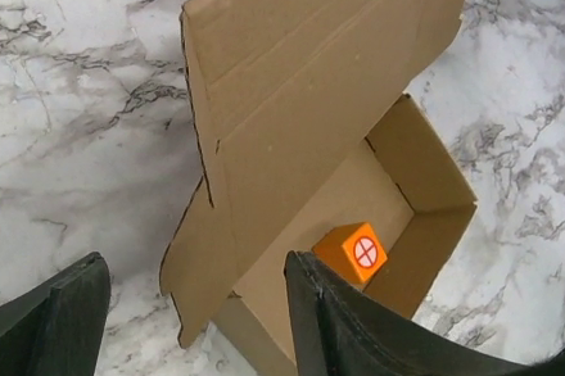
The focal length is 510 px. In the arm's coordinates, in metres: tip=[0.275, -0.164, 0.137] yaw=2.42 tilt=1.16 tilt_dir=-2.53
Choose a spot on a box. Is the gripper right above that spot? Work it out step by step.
Box: pixel (307, 45)
Where the gripper would land: (174, 267)
Offset right in the picture ~ 0.046 m
Offset up in the picture ~ 0.084 m
Picture right, in the arm's axes = (cos(yaw), sin(yaw)) = (cos(2.42), sin(2.42)) = (-0.751, 0.661)
Picture up, in the arm's axes = (-sin(yaw), cos(yaw)) = (-0.661, -0.751)
Move = offset right * picture right + offset up * picture up = 0.046 * (-0.751, 0.661) + 0.084 * (-0.661, -0.751) = (-0.090, -0.033) m
Target = tip + move = (0.275, -0.164) + (-0.090, -0.033) = (0.185, -0.197) m
Distance to move = sqrt((-0.090)**2 + (-0.033)**2) = 0.096 m
Lined up (within 0.02 m)? 0.096 >= 0.02, so no
